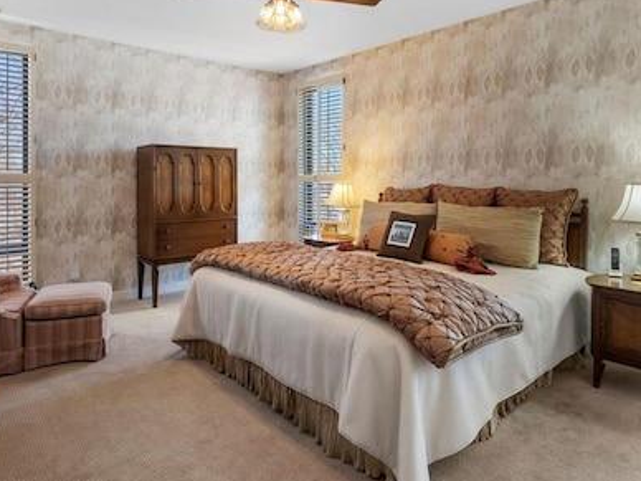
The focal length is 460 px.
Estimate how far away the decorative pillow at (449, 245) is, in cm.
336.9
